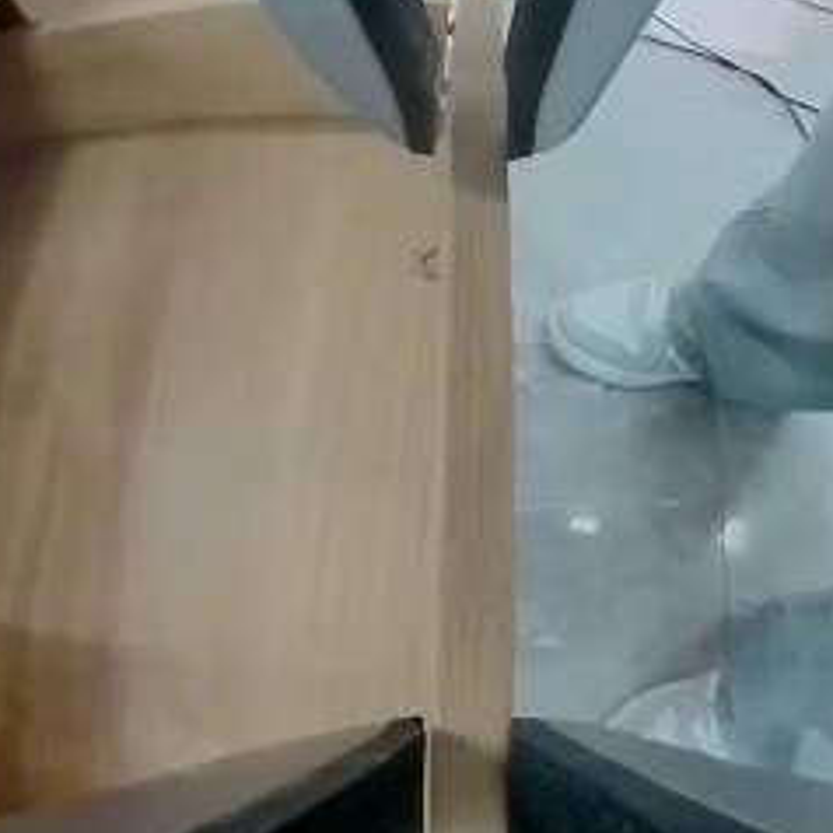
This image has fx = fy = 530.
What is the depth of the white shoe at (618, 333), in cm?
53.0
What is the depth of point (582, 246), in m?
0.56
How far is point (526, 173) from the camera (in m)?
0.60
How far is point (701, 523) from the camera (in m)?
0.48
